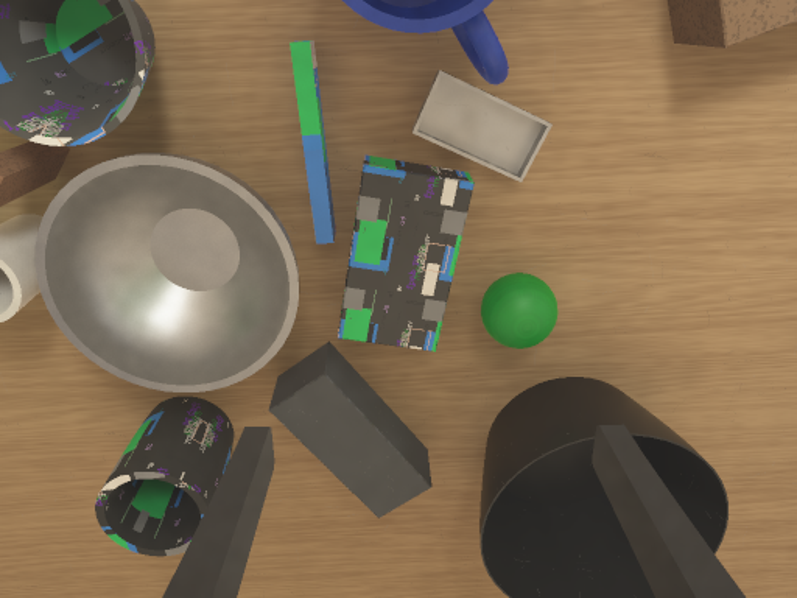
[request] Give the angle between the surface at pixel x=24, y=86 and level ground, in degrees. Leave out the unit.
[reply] 76
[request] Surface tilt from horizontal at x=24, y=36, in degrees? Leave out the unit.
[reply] 75
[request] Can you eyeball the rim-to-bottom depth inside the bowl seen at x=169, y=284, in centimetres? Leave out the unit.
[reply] 4.7
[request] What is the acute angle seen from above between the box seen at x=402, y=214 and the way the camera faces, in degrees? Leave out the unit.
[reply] 14
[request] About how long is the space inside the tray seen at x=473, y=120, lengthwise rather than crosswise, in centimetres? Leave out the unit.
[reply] 6.1
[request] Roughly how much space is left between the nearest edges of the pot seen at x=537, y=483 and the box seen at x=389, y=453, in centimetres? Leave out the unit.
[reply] 3.0
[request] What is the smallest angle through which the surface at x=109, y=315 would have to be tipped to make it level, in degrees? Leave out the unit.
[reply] 56
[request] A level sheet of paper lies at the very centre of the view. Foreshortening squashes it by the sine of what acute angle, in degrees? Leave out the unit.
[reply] 65
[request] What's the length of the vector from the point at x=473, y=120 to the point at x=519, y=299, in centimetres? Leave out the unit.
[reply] 9.7
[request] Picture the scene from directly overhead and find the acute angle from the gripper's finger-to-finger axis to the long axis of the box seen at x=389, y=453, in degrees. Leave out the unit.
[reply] 54
